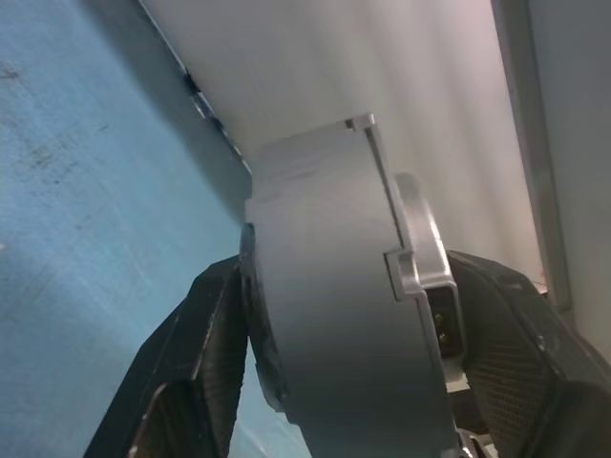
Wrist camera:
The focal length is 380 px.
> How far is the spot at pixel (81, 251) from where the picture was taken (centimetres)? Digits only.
18.9
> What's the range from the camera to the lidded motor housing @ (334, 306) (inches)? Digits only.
2.8
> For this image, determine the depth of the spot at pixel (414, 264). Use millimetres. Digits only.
73
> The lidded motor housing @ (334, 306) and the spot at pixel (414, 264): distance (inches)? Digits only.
0.7
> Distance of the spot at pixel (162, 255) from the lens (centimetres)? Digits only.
26.0
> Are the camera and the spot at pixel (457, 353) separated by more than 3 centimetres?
yes
